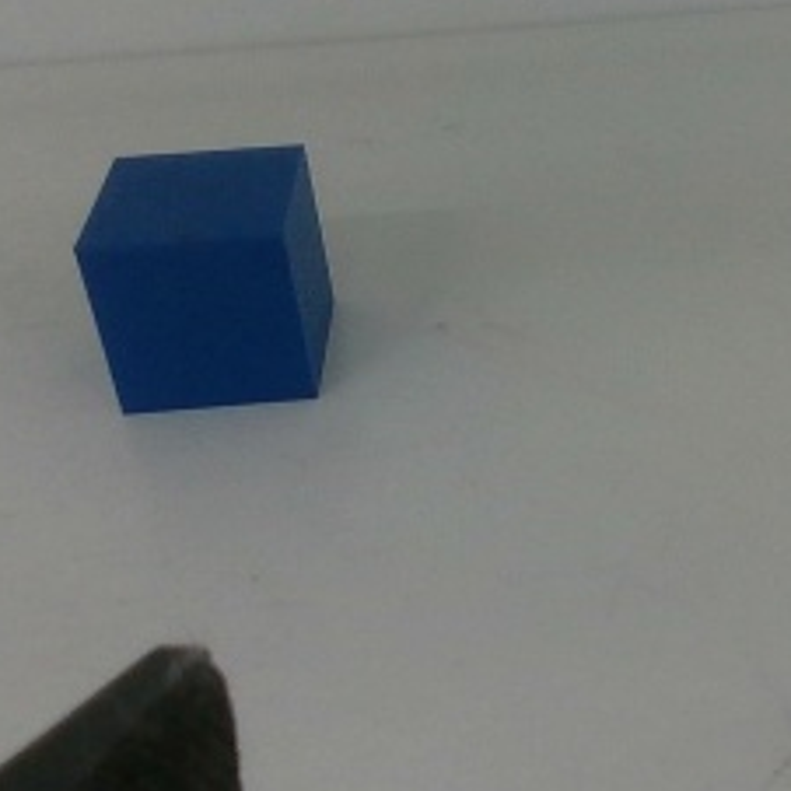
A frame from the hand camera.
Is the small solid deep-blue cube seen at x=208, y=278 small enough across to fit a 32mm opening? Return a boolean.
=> false
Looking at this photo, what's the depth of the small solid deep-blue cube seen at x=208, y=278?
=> about 39.2cm
